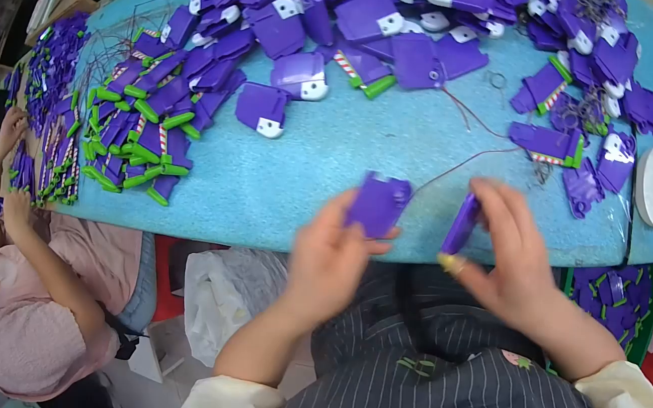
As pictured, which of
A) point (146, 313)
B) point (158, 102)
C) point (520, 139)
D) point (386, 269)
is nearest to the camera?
point (520, 139)

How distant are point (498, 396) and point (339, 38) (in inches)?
14.80

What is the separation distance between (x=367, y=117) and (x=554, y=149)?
20.6 cm

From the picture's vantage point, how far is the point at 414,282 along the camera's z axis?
0.389m

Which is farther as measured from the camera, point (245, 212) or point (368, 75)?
point (245, 212)

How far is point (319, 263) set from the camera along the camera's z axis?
24.9cm

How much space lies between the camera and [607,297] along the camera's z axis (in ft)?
1.522

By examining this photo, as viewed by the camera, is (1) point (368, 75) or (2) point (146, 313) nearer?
(1) point (368, 75)

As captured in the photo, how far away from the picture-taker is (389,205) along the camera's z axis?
0.278 m

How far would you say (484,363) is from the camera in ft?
0.700

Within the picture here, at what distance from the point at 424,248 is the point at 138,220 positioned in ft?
1.282

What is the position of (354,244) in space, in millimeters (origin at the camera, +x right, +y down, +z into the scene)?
(23, 34, 258)

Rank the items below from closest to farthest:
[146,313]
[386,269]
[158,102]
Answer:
[158,102] < [386,269] < [146,313]

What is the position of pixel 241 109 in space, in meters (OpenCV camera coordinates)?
(-0.097, -0.103, 0.322)

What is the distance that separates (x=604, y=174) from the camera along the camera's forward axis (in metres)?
0.244

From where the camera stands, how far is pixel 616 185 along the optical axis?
0.239 meters

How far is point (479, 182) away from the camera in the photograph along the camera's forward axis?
22.8 cm

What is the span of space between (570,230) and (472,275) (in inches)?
6.03

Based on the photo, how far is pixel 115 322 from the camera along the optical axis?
1.885 ft

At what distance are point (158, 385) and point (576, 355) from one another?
1537 mm

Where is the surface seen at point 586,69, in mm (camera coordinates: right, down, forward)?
(285, -153, 227)

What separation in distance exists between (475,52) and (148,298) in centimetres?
81.7

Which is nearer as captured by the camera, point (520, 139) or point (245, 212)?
point (520, 139)
